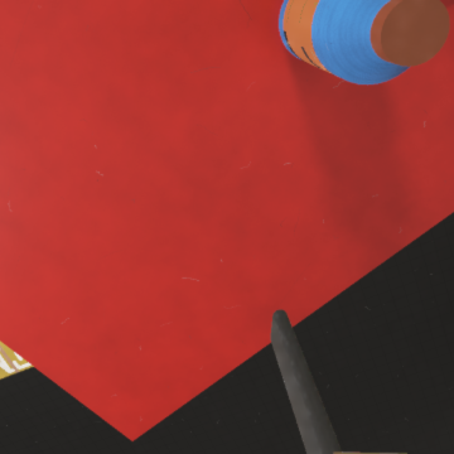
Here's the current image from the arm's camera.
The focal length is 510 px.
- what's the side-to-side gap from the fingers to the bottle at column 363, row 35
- Something like 10.7 centimetres right.
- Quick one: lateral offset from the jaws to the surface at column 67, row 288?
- About 7.5 centimetres left.
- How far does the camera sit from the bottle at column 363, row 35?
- I'd estimate 24.6 centimetres.
